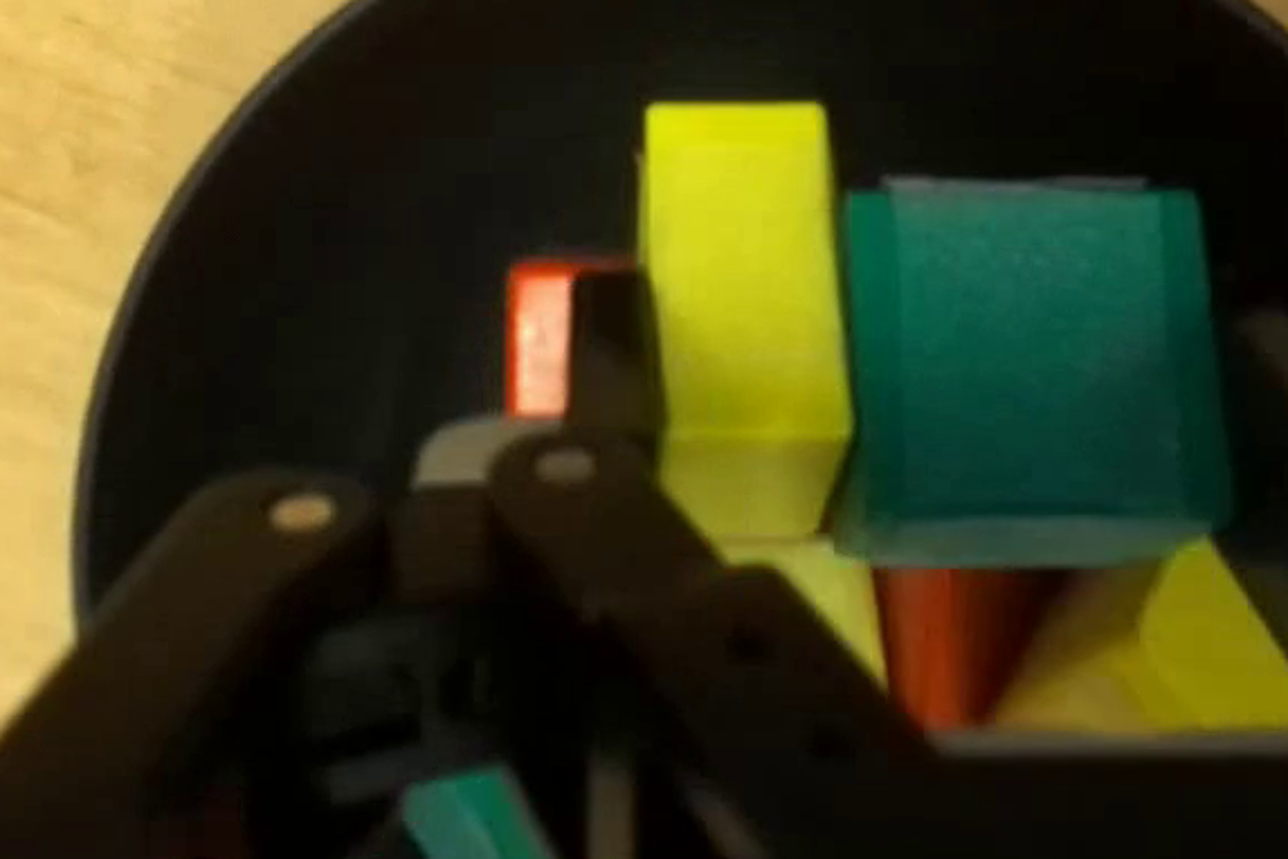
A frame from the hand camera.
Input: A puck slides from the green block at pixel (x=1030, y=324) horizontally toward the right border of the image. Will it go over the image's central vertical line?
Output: No
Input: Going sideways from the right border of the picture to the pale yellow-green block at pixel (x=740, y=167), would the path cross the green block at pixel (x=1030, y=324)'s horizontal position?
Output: Yes
